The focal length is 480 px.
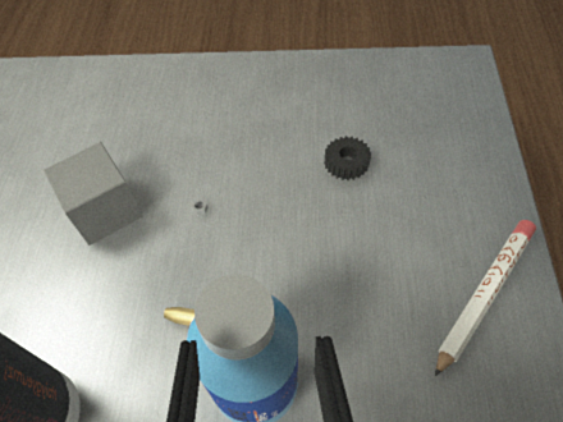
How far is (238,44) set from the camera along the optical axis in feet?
4.96

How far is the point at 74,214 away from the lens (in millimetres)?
287

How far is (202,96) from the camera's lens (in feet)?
1.29

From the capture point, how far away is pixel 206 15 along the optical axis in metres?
1.60

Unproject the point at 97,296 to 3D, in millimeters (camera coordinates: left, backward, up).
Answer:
(119, -296, -55)

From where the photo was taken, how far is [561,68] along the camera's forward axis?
4.591ft

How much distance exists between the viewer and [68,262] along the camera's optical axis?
0.31 meters

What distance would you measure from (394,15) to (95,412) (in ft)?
5.10

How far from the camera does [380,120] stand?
37.3 centimetres

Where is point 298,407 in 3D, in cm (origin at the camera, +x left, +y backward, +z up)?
(-0.9, -25.7, -10.8)

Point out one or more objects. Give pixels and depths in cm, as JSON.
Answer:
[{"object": "bottle", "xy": [246, 349], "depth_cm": 17.0}, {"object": "gear", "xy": [347, 165], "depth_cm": 33.6}, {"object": "pencil", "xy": [484, 296], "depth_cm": 28.2}, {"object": "nut", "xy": [200, 210], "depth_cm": 32.5}, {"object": "block", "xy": [94, 193], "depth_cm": 28.9}]

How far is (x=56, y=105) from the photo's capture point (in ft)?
1.29
